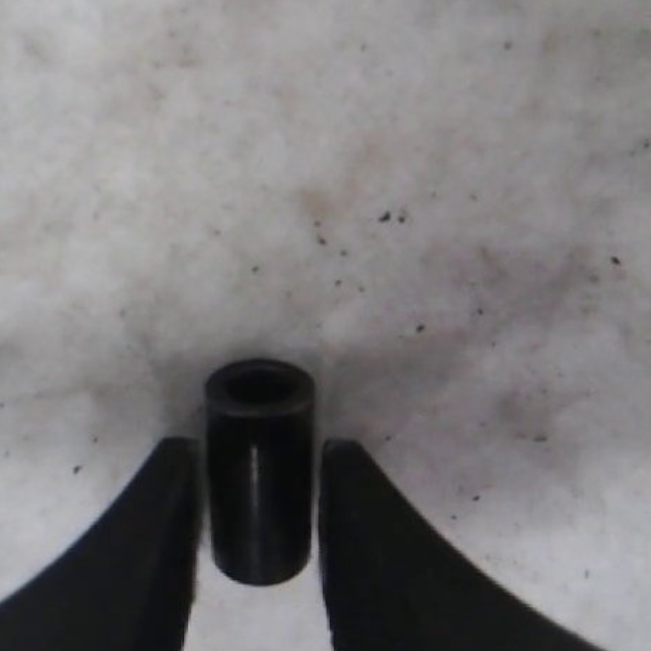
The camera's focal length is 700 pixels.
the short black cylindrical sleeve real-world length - 3.6 centimetres.
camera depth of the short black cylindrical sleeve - 10.6 centimetres.
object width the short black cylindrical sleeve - 1.7 centimetres.
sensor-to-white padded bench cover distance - 10.5 centimetres.
